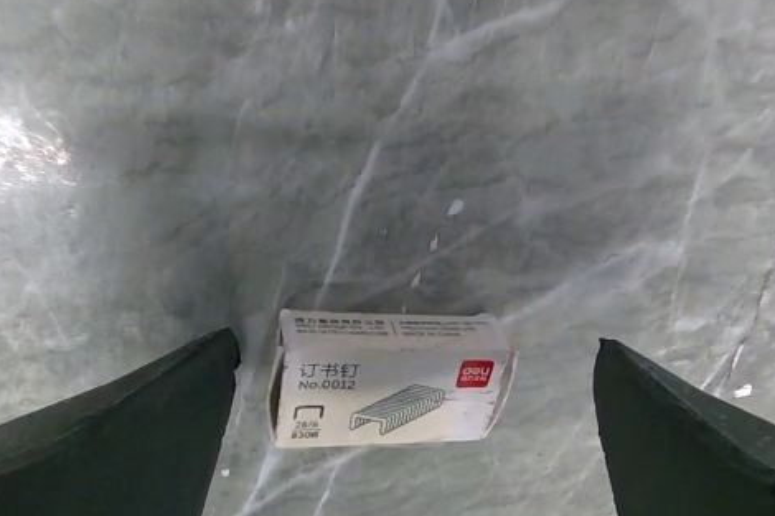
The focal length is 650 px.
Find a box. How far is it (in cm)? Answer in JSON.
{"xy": [358, 378], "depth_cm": 14.8}
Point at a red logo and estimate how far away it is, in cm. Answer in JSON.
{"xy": [475, 373], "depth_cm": 15.8}
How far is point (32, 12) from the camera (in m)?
0.111
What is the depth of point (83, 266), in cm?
13.6
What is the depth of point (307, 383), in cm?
14.5
